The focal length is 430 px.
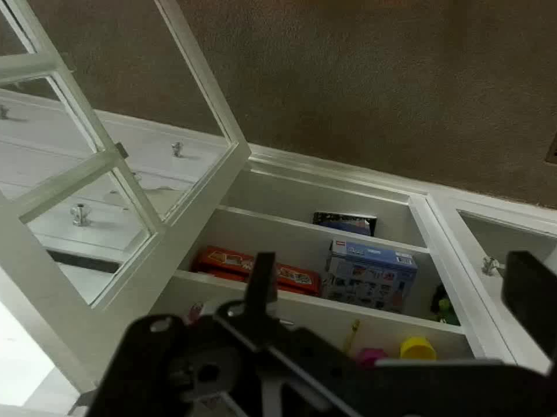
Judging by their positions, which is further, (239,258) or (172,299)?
(239,258)

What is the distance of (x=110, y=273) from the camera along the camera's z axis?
575mm

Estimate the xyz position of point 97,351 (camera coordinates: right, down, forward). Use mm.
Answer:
(-185, 148, 453)

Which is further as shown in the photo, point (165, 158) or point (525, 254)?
point (165, 158)

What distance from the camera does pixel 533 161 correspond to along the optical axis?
126.3cm

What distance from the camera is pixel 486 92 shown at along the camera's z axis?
119.8 centimetres

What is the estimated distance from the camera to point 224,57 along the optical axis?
124.9 cm

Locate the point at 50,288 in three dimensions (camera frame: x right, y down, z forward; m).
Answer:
(-0.218, 0.077, 0.427)

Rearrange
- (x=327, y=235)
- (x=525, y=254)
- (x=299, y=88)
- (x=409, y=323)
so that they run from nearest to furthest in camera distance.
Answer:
(x=525, y=254) < (x=409, y=323) < (x=327, y=235) < (x=299, y=88)

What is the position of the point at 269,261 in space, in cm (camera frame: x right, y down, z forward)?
(-0.3, 1.8, 14.8)

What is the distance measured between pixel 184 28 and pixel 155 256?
715mm

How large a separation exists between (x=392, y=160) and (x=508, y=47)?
44.6 centimetres

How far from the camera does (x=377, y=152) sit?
131.4 cm

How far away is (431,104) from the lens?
1.23 metres

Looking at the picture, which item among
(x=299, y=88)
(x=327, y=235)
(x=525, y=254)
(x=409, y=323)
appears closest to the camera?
(x=525, y=254)

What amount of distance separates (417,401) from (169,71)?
1.33m

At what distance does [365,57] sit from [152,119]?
2.179 feet

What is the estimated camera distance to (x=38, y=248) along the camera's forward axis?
43.0 cm

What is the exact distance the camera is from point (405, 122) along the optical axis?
1.26 metres

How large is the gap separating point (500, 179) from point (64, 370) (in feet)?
4.22

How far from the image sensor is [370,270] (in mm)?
943

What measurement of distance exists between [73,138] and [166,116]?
0.79 meters

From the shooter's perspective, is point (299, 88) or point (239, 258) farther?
point (299, 88)
